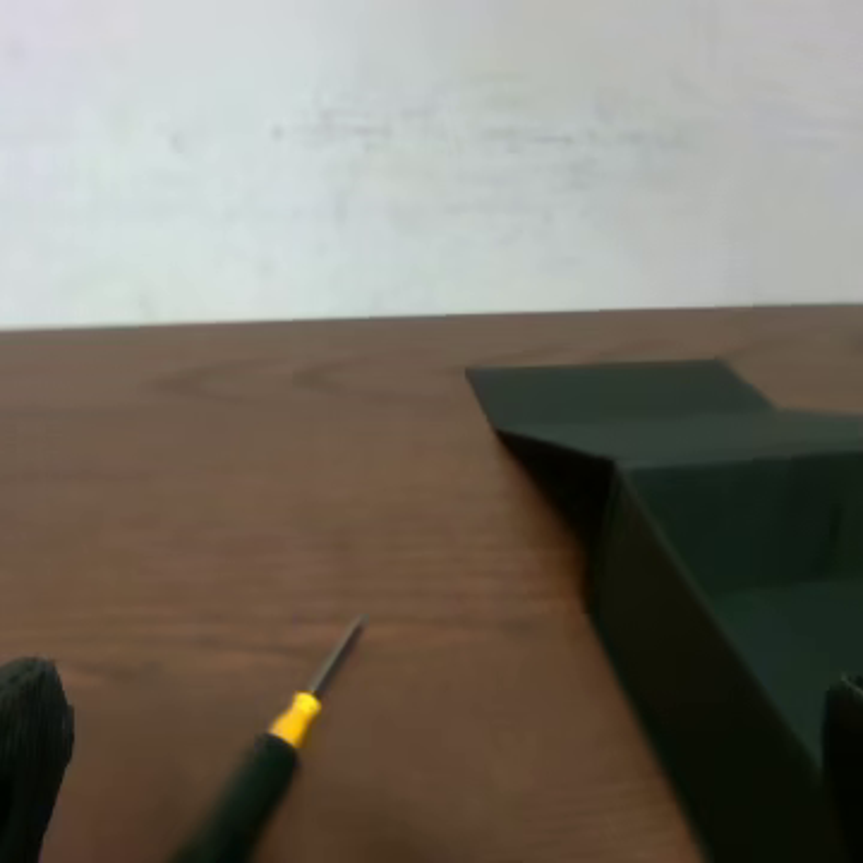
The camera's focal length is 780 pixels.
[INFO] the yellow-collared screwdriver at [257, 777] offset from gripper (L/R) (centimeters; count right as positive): -6.3
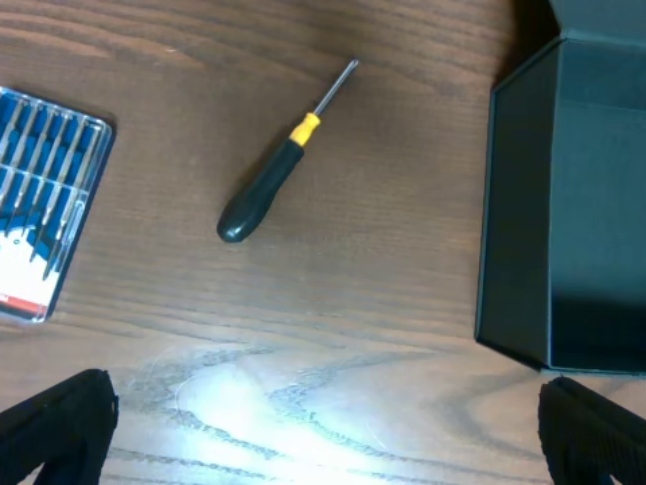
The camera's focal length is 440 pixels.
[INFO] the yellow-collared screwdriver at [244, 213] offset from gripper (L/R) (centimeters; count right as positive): -5.3
